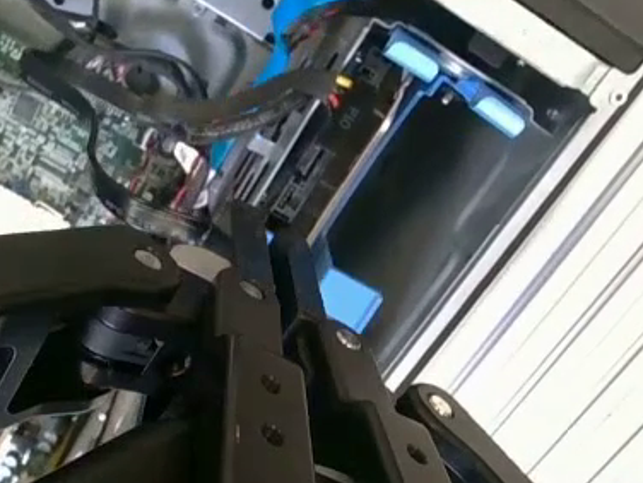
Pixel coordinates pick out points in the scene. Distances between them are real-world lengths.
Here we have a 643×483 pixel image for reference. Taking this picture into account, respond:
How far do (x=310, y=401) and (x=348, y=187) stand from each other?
12.0cm

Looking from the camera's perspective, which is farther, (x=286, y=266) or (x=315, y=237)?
(x=315, y=237)

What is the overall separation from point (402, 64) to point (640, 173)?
230 mm

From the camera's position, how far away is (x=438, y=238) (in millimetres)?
261

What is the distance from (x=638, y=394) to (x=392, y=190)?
0.735 feet

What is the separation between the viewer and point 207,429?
0.085 meters

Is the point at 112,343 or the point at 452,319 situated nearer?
the point at 112,343

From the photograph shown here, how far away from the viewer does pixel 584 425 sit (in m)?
0.437

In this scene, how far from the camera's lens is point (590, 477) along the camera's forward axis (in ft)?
1.483

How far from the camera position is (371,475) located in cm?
9.2

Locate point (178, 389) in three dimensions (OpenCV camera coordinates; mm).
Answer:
(-23, 24, 106)

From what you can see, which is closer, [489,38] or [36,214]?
[489,38]

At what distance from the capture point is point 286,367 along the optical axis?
100 mm

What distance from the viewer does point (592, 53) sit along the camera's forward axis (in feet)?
0.658

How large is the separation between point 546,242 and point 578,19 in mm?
215

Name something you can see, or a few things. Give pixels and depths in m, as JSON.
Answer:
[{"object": "disk", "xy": [293, 175], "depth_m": 0.223}]

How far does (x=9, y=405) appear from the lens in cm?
9.3

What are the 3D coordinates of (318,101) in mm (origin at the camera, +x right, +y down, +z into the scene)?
(-1, -44, 218)
